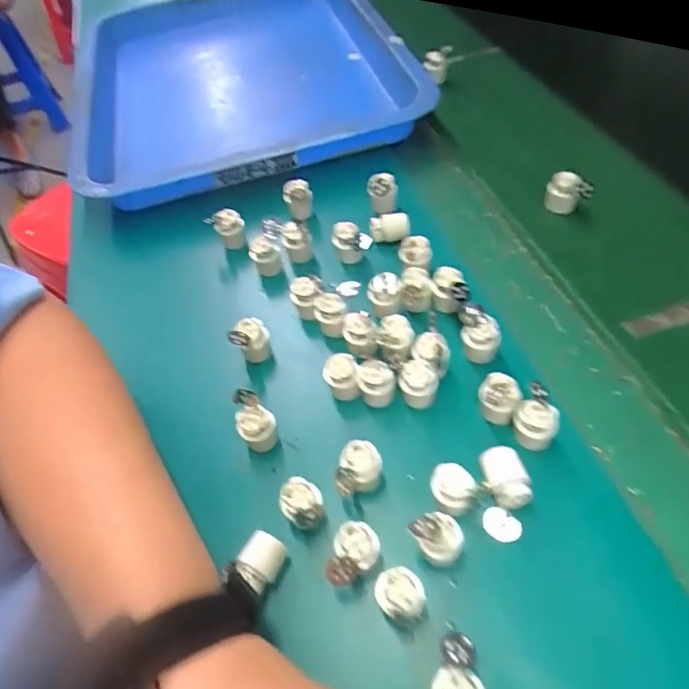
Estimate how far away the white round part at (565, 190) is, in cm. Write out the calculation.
Endpoints: (579, 175), (551, 212)
Real size ≈ 3.8 cm
Apparent size = √((579 − 551)² + (212 − 175)²) = 46 px
Focal length ≈ 530 px
Distance from the camera = focal length × real size ÷ apparent size = 530 × 3.8 ÷ 46 = 43.8 cm
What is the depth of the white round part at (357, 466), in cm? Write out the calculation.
Endpoints: (359, 439), (359, 494)
Real size ≈ 3.0 cm
Apparent size = 494 − 439 = 55 px
Distance from the camera = focal length × real size ÷ apparent size = 530 × 3.0 ÷ 55 = 28.9 cm
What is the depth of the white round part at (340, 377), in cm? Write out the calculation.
Endpoints: (340, 352), (340, 401)
Real size ≈ 3.1 cm
Apparent size = 401 − 352 = 49 px
Distance from the camera = focal length × real size ÷ apparent size = 530 × 3.1 ÷ 49 = 33.5 cm
